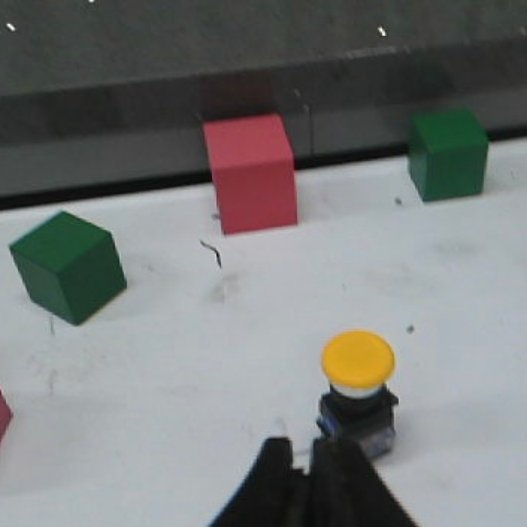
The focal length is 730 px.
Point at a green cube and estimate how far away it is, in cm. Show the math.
Location: (67, 260)
Edges: (28, 295), (113, 238)
Size in the image = sqrt((113 - 28)**2 + (295 - 238)**2) = 102 px
Real size ~ 7.2 cm
Depth = focal length * real size / size in the image = 730 * 7.2 / 102 = 51.5 cm
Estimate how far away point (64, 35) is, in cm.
58.7
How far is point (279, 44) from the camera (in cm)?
56.9
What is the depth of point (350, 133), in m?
0.604
